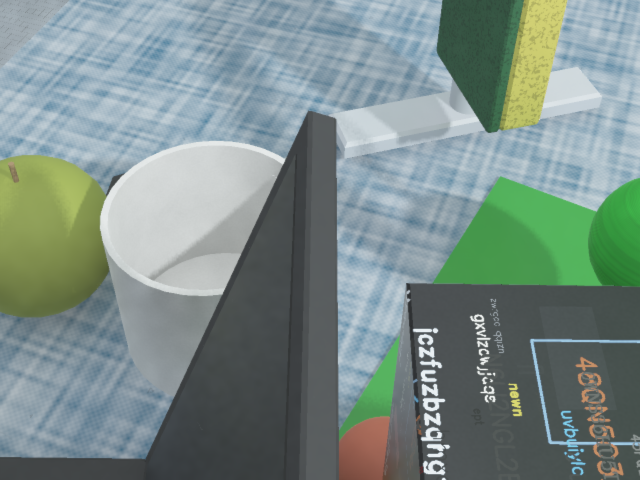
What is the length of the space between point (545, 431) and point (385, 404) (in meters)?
0.223

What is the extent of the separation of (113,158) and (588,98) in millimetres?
278

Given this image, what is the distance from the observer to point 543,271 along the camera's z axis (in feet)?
1.520

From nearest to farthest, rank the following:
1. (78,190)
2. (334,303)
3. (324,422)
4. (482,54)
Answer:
(324,422)
(334,303)
(78,190)
(482,54)

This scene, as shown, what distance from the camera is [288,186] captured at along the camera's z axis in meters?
0.242

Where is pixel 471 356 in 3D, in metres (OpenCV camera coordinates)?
(0.033, 0.025, 0.202)

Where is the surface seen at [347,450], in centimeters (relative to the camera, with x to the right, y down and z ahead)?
(1.1, 8.0, 35.2)

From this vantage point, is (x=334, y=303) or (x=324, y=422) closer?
(x=324, y=422)

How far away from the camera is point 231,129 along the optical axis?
0.539 metres

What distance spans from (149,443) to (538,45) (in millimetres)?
248

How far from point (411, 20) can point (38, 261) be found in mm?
326

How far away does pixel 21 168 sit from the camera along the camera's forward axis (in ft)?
1.350

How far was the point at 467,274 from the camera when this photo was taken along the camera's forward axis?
0.462m

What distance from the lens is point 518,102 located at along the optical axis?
442mm

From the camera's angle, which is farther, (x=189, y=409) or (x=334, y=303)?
(x=189, y=409)

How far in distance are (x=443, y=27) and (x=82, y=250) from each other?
0.717 feet

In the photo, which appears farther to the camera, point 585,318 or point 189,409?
point 189,409

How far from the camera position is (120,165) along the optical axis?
51.7 centimetres

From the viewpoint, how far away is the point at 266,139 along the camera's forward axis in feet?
1.748

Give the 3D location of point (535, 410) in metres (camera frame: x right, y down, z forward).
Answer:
(0.045, 0.036, 0.192)

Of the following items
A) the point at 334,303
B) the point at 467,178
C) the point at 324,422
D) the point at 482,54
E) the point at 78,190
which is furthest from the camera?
the point at 467,178

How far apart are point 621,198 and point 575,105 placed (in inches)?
7.58

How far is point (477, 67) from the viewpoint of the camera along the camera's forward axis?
44.9cm
